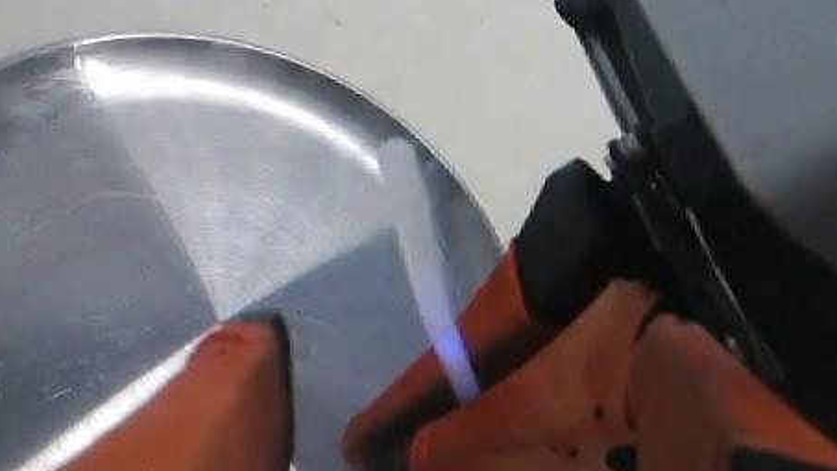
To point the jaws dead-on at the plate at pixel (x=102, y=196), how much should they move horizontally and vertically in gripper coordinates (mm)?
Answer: left: 140 / down: 74
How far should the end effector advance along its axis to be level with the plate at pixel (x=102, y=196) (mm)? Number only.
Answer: 221
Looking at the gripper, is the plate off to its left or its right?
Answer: left
